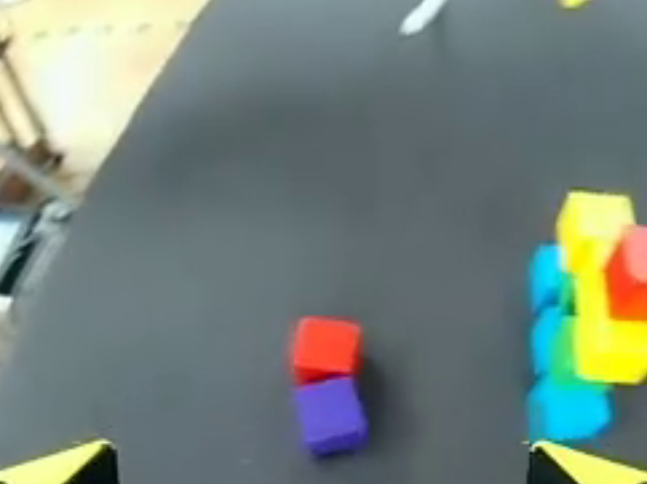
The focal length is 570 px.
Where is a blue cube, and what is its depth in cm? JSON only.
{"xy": [568, 407], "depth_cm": 26.4}
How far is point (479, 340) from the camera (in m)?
0.324
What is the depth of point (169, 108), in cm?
47.1
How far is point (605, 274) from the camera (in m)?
0.234
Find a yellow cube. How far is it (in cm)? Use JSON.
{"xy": [597, 217], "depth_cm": 26.1}
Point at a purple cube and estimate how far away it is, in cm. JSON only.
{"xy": [330, 407], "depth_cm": 27.2}
